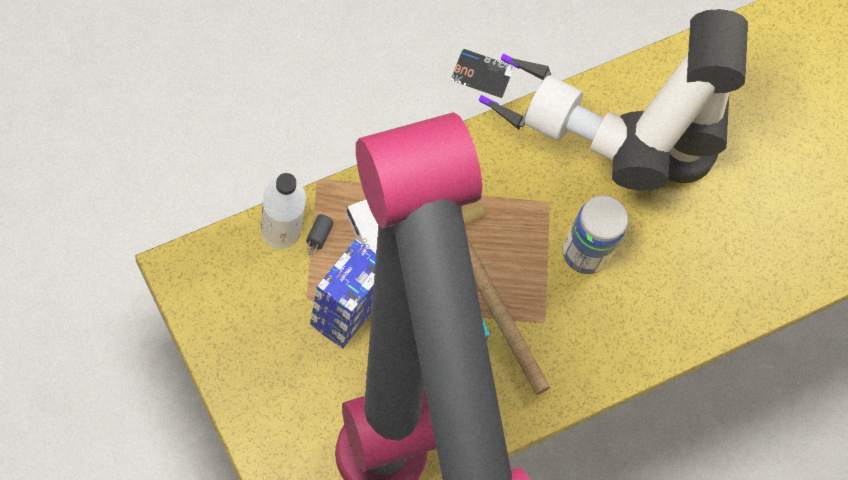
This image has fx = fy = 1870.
<question>Depth reading at the jar near [595, 234] (m)?</question>
<answer>2.80 m</answer>
<question>i need the depth for the card near [482, 73]
Report lengths in m.</question>
<answer>2.87 m</answer>
<question>How far is the hammer near [502, 310] from me, looking through this camera (m)?</question>
<answer>2.87 m</answer>
<question>Camera-to-box near [345, 295] range (m)?</question>
<answer>2.69 m</answer>
<question>Between the point at [706, 156] and the point at [95, 164], which is further from where the shot was taken?</question>
<answer>The point at [95, 164]</answer>
